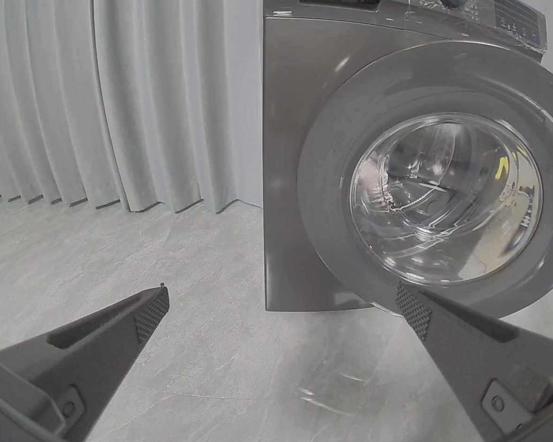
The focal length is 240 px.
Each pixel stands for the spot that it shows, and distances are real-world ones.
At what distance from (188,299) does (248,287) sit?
0.622ft

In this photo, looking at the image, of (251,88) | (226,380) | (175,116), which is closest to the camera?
(226,380)

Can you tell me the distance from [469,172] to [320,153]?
0.356 metres

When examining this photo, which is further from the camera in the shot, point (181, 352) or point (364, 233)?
point (181, 352)

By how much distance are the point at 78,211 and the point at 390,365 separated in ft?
4.687

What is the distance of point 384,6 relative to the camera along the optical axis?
9.63 inches

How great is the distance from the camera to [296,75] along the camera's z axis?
1.050ft

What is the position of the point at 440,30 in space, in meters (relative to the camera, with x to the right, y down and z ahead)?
(0.266, -0.286, 0.259)

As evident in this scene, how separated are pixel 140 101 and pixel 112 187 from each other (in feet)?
1.517

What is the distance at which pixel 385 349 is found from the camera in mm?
618

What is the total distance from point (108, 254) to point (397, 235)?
0.987 meters

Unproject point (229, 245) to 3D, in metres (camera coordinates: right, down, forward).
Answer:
(-0.177, 0.098, 0.939)

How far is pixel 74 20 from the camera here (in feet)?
1.744

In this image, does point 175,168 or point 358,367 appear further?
point 175,168

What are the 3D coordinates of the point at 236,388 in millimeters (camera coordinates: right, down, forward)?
(-93, 411, 547)

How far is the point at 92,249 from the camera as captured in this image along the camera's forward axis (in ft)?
2.820

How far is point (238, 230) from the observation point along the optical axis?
1005mm

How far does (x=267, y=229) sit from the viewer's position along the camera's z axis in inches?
19.93

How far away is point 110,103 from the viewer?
2.384ft

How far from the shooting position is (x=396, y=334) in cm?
65.0

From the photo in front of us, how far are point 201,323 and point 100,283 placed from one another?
39.6 centimetres

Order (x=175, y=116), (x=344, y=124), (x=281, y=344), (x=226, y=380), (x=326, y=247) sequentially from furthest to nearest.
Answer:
1. (x=175, y=116)
2. (x=281, y=344)
3. (x=226, y=380)
4. (x=326, y=247)
5. (x=344, y=124)

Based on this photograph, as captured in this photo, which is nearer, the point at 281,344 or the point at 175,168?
the point at 281,344
